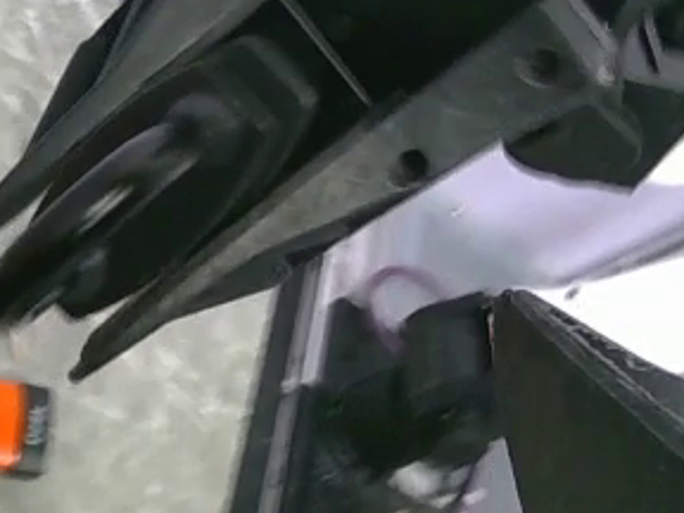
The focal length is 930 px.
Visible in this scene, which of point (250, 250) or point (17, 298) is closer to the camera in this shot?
point (17, 298)

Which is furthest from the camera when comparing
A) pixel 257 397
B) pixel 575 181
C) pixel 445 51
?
pixel 257 397

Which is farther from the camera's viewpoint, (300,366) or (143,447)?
(300,366)

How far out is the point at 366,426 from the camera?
23.58 inches

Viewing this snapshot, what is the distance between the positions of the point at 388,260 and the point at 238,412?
0.721ft

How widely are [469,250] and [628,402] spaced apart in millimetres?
754

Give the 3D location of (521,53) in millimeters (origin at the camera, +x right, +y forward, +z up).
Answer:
(36, 187, 41)

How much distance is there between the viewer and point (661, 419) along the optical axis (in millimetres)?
94

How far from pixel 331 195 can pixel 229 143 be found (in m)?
0.04

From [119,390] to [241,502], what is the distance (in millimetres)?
101

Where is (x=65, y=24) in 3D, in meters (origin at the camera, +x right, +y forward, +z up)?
(-0.191, 0.621, 0.160)

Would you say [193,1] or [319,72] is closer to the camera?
[193,1]

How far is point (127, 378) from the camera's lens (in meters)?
0.54

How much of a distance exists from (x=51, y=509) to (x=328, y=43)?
0.35 meters

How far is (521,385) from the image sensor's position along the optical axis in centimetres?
13.7

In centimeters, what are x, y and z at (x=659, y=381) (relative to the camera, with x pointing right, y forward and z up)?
(3.5, 10.6, -1.4)

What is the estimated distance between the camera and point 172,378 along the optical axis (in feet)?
1.84

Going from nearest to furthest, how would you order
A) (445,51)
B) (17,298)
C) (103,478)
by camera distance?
(17,298), (445,51), (103,478)

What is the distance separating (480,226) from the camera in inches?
34.62

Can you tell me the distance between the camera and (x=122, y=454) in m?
0.52

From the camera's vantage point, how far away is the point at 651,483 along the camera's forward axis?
0.300 ft

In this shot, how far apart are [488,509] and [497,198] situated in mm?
283

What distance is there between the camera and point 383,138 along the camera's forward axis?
0.617ft
